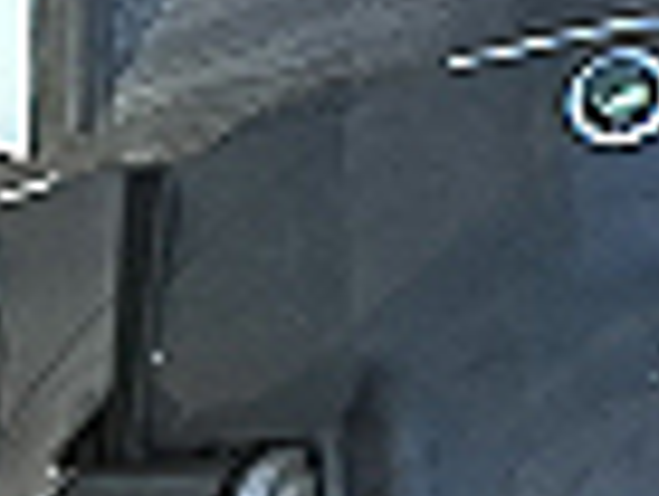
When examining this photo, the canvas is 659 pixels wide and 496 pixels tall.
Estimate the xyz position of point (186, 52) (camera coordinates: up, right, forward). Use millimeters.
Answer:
(228, -168, 976)

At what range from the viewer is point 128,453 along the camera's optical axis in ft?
1.903

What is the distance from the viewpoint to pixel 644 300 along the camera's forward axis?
1.458 feet

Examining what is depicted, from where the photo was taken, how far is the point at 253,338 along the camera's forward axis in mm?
578

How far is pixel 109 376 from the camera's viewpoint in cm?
58.9

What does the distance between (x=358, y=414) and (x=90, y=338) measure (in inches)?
8.98

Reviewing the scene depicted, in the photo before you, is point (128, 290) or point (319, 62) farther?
point (319, 62)

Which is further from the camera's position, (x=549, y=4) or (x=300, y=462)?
(x=549, y=4)

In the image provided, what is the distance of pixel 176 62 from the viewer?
0.981 m

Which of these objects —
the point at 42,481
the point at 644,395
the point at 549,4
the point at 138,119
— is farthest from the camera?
the point at 138,119

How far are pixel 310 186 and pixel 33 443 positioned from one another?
10.98 inches

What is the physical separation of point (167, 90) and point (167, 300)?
42.2 centimetres

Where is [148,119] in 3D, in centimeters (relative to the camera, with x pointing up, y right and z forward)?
(15.2, -21.5, 98.3)

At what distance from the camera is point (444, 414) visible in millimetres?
471

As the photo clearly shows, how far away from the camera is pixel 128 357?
0.604 m

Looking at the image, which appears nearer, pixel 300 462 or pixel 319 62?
pixel 300 462

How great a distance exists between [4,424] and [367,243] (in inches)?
12.55

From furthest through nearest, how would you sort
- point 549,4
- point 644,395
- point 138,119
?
point 138,119 > point 549,4 > point 644,395

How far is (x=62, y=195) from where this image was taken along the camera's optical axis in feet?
2.192

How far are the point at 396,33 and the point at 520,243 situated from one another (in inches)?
17.34

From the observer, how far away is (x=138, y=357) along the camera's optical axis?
0.610 m

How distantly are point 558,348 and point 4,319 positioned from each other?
17.04 inches

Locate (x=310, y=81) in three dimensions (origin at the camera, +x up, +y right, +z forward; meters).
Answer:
(0.178, -0.021, 0.899)
